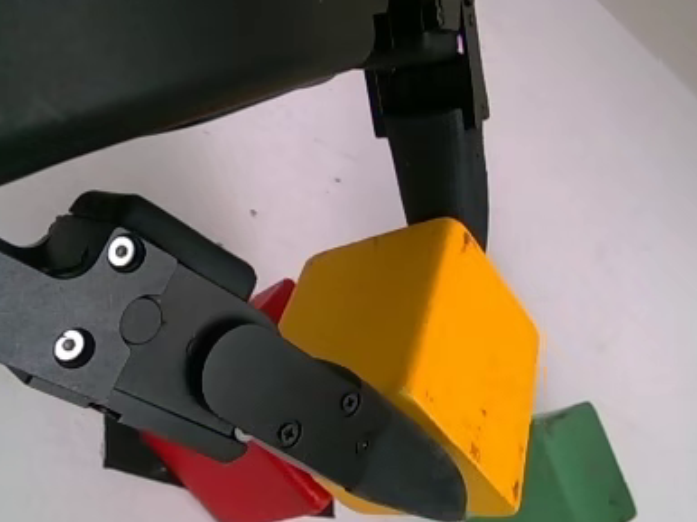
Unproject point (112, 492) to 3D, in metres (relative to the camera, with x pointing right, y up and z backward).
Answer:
(-0.062, -0.060, -0.186)

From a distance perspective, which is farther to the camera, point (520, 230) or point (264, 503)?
point (520, 230)

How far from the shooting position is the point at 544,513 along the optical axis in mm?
245

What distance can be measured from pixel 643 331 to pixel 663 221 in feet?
0.423

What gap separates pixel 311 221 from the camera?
27.6 centimetres

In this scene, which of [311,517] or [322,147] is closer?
[311,517]

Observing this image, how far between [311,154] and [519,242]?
0.141 meters

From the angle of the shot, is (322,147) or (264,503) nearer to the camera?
(264,503)

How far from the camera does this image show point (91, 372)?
0.259 ft

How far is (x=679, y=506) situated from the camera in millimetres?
389

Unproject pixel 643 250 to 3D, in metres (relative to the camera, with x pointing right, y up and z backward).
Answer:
(0.199, 0.008, -0.488)

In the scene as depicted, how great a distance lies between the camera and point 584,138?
0.495m

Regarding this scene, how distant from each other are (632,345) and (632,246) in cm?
8.3

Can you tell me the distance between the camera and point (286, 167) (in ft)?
0.916

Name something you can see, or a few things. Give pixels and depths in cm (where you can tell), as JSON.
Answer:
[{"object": "yellow block", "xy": [430, 371]}, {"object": "red block", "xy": [246, 477], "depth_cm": 18.3}]

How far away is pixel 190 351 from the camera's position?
0.086 meters

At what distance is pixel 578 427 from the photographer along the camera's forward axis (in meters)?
0.258

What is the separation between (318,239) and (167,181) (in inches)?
2.58
